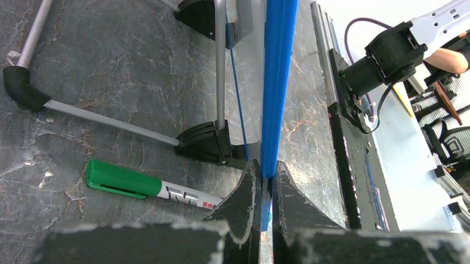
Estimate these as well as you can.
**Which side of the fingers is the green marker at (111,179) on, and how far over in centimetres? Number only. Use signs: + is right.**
-8.7

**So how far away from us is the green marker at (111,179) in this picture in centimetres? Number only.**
16.6

